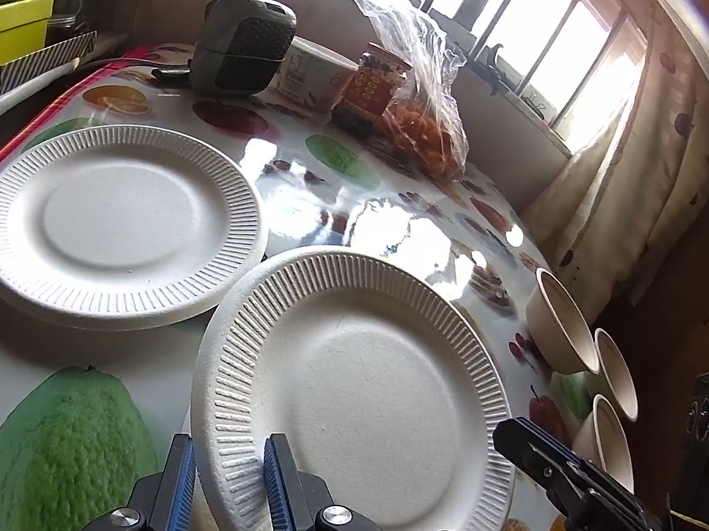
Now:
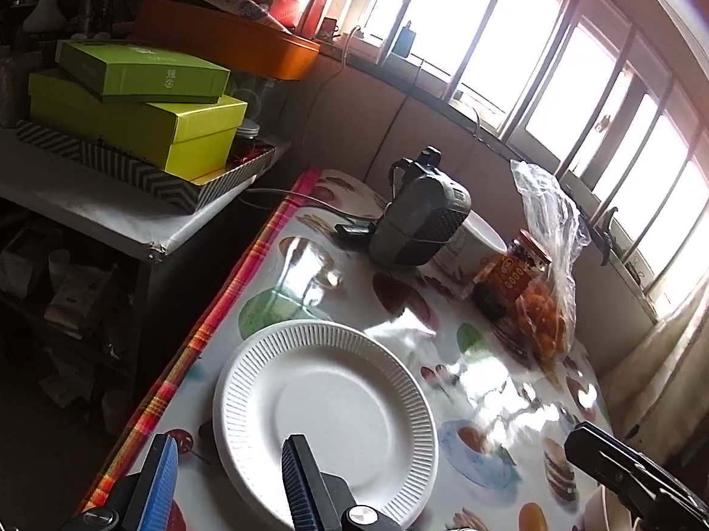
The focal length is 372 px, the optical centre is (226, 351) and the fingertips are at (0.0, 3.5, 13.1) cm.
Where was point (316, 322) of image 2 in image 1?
[103, 126]
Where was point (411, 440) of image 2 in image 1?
[227, 214]
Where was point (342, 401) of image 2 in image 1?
[134, 190]
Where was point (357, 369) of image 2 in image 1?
[157, 161]
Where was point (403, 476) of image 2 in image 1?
[215, 248]
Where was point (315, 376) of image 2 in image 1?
[100, 172]
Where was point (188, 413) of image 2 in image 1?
out of view
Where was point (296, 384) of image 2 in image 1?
[74, 182]
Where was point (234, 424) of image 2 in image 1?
out of view
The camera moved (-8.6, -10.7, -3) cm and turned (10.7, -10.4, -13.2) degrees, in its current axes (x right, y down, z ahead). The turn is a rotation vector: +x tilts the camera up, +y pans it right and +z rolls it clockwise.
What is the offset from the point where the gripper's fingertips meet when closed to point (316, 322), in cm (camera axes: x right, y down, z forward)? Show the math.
In image 1: (103, 126)
Lens distortion: too large to triangulate
Depth ≈ 29.0 cm
Right of the camera ≈ 7.2 cm
Down from the camera ≈ -2.3 cm
From the fingertips = (right, down, depth) − fingertips = (7.2, -2.3, 29.0) − (0.0, 3.5, 13.1) = (7.2, -5.8, 15.9) cm
If I closed now, would that point be between the fingertips? no
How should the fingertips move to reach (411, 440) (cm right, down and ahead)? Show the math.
In image 1: (227, 214)
Lens distortion: too large to triangulate
Depth ≈ 25.4 cm
Right of the camera ≈ 14.3 cm
Down from the camera ≈ 6.9 cm
From the fingertips = (right, down, depth) − fingertips = (14.3, 6.9, 25.4) − (0.0, 3.5, 13.1) = (14.3, 3.4, 12.3) cm
If I closed now, would that point be between the fingertips? no
